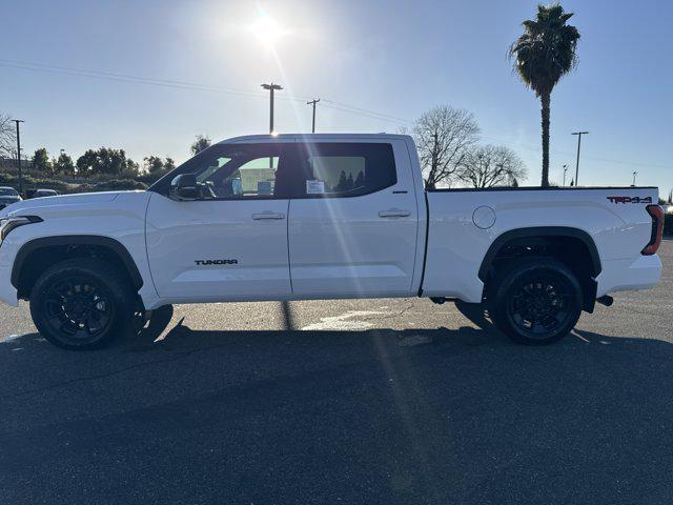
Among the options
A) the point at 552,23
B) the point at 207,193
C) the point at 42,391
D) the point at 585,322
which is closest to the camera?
the point at 42,391

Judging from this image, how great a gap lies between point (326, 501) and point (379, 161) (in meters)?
3.10

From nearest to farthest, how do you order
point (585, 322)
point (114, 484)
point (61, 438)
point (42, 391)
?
point (114, 484) → point (61, 438) → point (42, 391) → point (585, 322)

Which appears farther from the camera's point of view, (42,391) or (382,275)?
(382,275)

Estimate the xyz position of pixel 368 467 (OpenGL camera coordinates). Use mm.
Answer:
(182, -1222, -2609)

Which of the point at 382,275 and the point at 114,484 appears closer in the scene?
the point at 114,484

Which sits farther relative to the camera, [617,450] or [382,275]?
[382,275]

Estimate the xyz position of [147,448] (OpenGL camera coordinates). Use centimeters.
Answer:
(-116, -120, -282)

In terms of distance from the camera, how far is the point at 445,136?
144 feet

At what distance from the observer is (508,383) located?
3.75 meters

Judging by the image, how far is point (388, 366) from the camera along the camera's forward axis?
13.4 ft

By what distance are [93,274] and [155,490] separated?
8.16ft

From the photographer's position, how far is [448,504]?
2311 millimetres

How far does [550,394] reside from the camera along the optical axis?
11.7ft

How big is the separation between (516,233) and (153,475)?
3612mm

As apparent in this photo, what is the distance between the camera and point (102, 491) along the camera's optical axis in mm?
2418

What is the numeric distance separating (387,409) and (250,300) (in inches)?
71.0

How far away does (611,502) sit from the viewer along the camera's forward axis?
2.33 meters

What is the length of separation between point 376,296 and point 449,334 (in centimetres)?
113

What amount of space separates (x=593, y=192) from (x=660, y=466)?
2.65 m

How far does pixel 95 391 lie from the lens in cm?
361

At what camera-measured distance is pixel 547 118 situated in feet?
76.3

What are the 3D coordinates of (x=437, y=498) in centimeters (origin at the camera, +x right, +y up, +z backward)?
(52, -126, -236)
